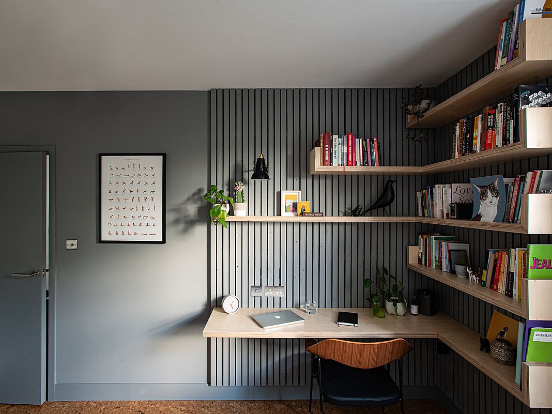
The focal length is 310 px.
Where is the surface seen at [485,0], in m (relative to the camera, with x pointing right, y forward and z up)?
(0.95, 1.43, 0.93)

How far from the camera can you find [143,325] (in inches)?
98.0

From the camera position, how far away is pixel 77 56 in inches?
74.9

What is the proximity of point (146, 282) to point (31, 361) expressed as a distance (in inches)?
42.8

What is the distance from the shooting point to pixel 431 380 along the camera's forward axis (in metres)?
2.50

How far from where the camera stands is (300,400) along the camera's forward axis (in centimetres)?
246

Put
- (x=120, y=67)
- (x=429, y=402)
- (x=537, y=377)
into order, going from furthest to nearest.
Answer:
(x=429, y=402)
(x=120, y=67)
(x=537, y=377)

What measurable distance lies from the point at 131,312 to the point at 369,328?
6.03 ft

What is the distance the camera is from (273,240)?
2512mm

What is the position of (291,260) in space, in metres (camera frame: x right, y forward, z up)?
(0.13, 2.51, -0.43)

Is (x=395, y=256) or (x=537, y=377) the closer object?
(x=537, y=377)

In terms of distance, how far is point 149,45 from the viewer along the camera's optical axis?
1795mm

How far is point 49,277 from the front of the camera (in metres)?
2.47

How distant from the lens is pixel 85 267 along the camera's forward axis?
98.0 inches

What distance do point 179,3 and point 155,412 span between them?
268 centimetres

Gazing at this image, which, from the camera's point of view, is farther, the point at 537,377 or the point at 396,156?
the point at 396,156

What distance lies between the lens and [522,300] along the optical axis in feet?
4.40

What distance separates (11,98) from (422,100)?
10.6ft

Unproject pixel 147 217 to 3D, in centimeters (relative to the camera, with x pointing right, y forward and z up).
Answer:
(-104, 248, -8)

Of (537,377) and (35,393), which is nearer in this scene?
(537,377)

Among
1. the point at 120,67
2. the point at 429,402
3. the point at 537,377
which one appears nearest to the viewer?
the point at 537,377

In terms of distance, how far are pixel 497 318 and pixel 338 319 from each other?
926 mm

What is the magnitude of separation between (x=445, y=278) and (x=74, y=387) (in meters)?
2.90
